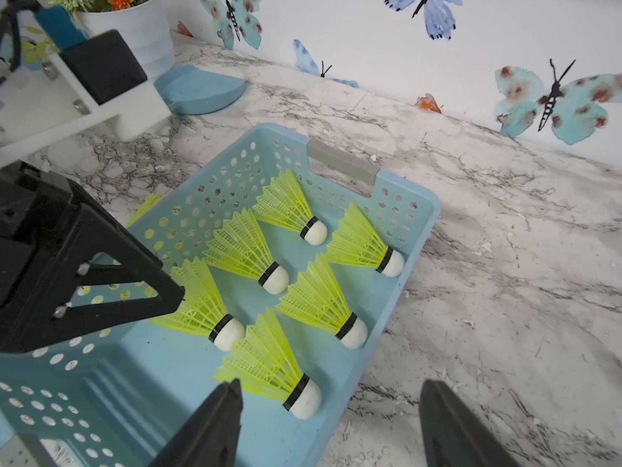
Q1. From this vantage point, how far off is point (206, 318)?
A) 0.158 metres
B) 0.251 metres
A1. B

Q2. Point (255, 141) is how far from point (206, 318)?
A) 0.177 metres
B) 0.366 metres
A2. A

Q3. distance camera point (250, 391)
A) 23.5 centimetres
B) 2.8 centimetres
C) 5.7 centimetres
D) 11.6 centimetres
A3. A

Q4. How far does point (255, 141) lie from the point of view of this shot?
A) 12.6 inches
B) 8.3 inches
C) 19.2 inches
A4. A

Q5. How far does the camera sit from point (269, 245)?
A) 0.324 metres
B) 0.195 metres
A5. A

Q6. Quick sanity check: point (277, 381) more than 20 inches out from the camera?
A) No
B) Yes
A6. A

